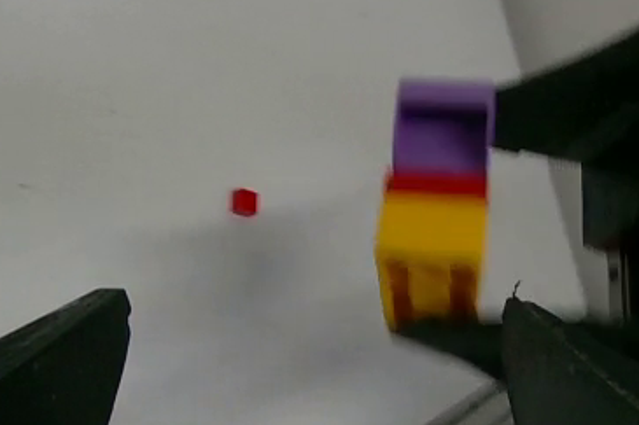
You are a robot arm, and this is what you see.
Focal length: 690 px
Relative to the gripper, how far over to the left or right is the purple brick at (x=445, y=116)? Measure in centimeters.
Right: 4.0 centimeters

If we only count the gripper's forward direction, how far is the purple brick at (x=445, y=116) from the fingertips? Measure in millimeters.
91 millimeters

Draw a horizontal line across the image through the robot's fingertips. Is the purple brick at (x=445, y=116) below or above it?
Above

